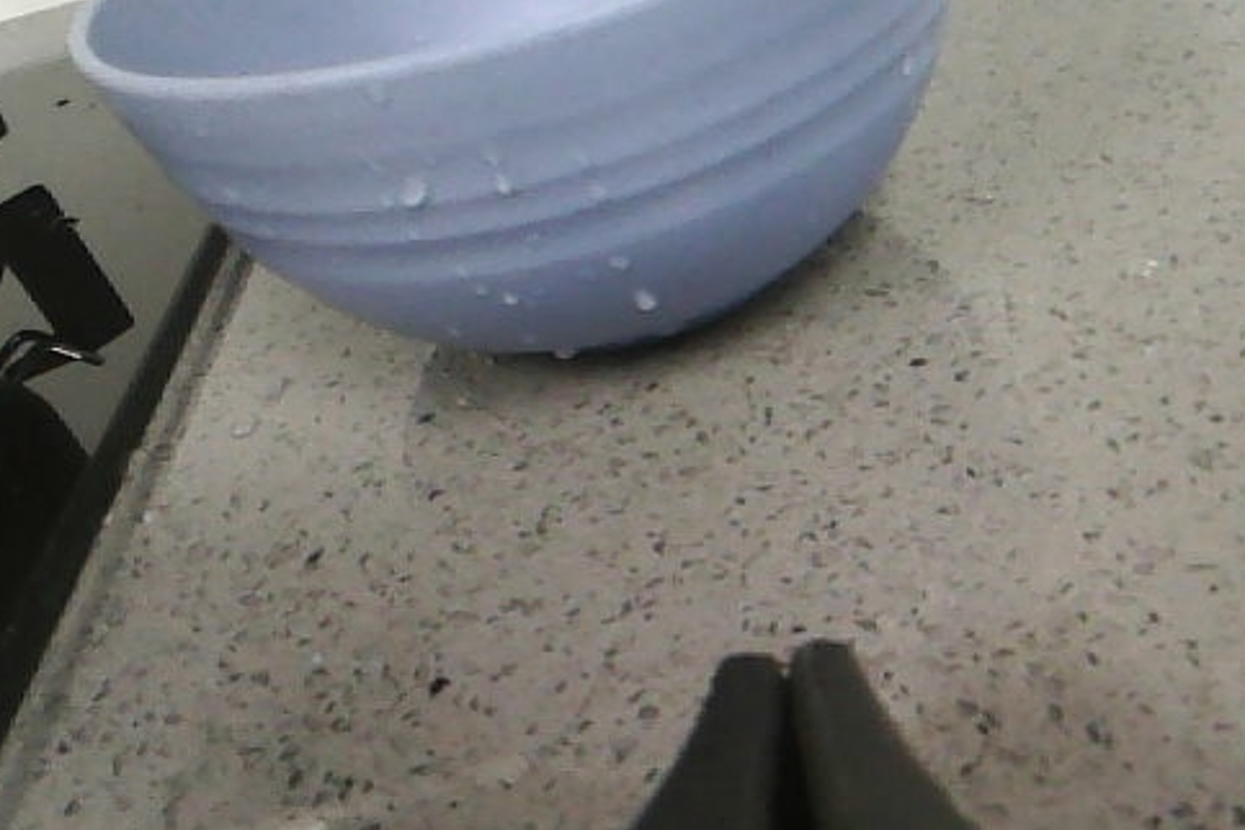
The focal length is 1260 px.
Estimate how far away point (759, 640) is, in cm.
16.9
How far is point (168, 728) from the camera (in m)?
0.180
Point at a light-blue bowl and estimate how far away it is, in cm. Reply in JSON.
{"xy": [545, 52], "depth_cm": 15.6}
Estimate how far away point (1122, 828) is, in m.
0.137
